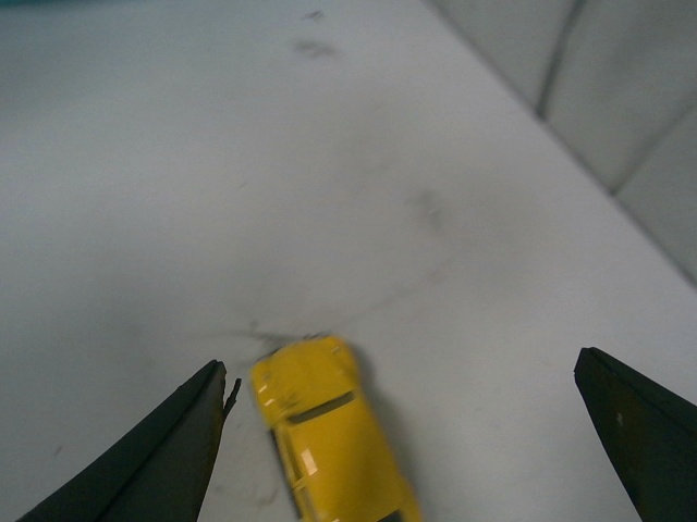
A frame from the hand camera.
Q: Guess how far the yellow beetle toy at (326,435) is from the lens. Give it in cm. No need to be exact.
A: Around 17 cm
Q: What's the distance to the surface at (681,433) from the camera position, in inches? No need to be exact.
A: Around 3 in
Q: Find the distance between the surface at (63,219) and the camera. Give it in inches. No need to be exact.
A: Around 10 in
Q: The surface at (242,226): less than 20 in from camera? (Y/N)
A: Y
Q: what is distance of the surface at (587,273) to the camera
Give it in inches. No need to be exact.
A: Around 10 in
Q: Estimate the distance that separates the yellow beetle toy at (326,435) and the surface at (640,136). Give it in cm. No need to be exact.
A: Around 24 cm
